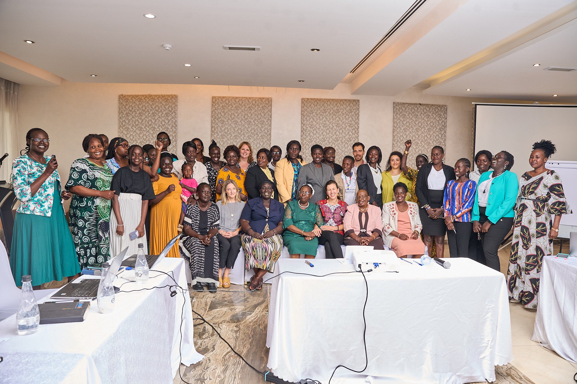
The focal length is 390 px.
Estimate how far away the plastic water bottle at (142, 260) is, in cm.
234.4
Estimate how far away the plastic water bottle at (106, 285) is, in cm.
184.7
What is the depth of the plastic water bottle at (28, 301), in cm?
163.8
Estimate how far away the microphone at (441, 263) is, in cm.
285.4
